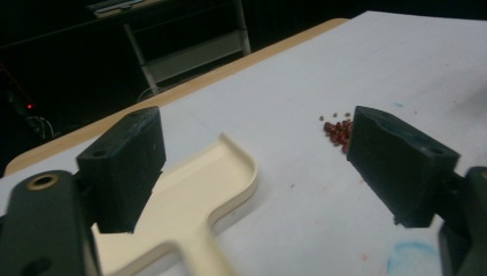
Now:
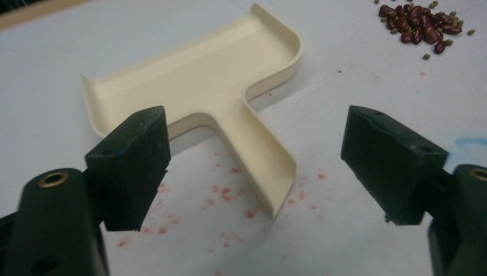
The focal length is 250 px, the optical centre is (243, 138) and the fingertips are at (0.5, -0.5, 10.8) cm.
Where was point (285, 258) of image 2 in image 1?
out of view
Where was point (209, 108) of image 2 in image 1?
[176, 236]
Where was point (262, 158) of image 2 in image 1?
out of view
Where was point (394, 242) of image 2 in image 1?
out of view
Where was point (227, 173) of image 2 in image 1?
out of view
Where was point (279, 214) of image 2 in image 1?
out of view
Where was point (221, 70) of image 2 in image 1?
[191, 195]
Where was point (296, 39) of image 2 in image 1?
[251, 160]
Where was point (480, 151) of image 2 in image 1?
[416, 255]
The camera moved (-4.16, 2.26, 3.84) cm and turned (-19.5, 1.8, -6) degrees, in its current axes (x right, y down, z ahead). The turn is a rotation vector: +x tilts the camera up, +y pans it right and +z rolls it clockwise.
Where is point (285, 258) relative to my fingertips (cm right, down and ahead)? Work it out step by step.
Match in image 1: out of view, so can't triangulate
Estimated depth: about 13.4 cm
Right of the camera = (x - centre x) * depth / focal length = (285 - 243) * 13.4 / 250 = 2.3 cm
Down from the camera = (y - centre y) * depth / focal length = (258 - 138) * 13.4 / 250 = 6.4 cm
From the fingertips = (right, down, depth) - fingertips = (2.3, 6.4, 13.4) - (0.5, -0.5, 10.8) = (1.8, 6.9, 2.6) cm
Would closing now pinch that exact spot? no
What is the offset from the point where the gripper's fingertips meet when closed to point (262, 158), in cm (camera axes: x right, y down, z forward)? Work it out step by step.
Match in image 1: out of view, so can't triangulate
Estimated depth: about 17.0 cm
Right of the camera = (x - centre x) * depth / focal length = (262 - 243) * 17.0 / 250 = 1.3 cm
Down from the camera = (y - centre y) * depth / focal length = (158 - 138) * 17.0 / 250 = 1.4 cm
From the fingertips = (right, down, depth) - fingertips = (1.3, 1.4, 17.0) - (0.5, -0.5, 10.8) = (0.8, 1.9, 6.2) cm
Would closing now pinch that exact spot? no
